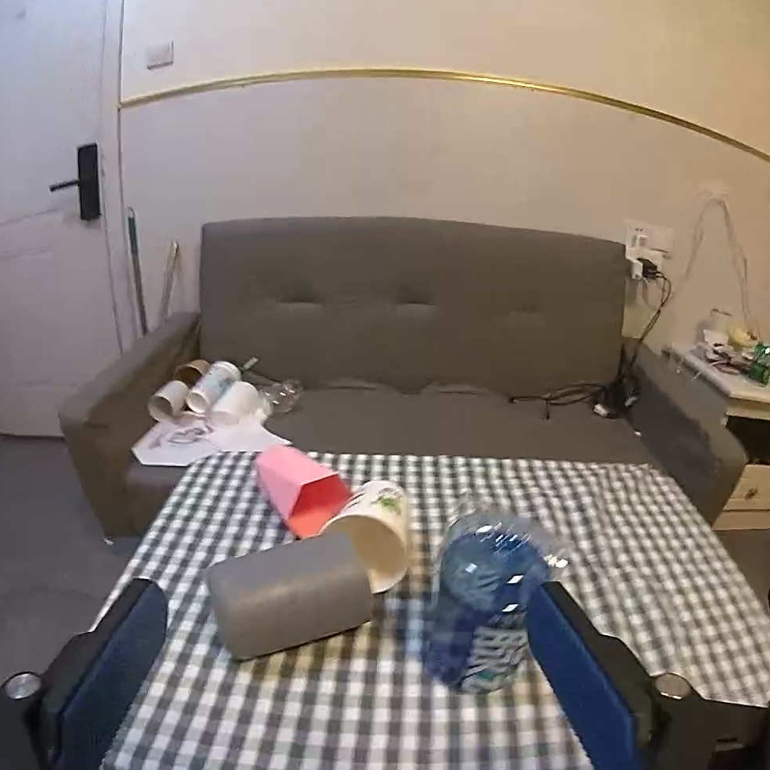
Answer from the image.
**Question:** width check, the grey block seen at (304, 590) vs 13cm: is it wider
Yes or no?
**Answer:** no

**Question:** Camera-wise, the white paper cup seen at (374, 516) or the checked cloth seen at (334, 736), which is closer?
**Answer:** Of the white paper cup seen at (374, 516) and the checked cloth seen at (334, 736), nearest the camera position is the checked cloth.

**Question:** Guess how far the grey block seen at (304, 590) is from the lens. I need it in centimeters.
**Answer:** The grey block seen at (304, 590) lies at roughly 30.1cm from the camera.

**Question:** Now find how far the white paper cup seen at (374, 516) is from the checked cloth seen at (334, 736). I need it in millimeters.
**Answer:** The checked cloth seen at (334, 736) and the white paper cup seen at (374, 516) sit about 158mm from each other.

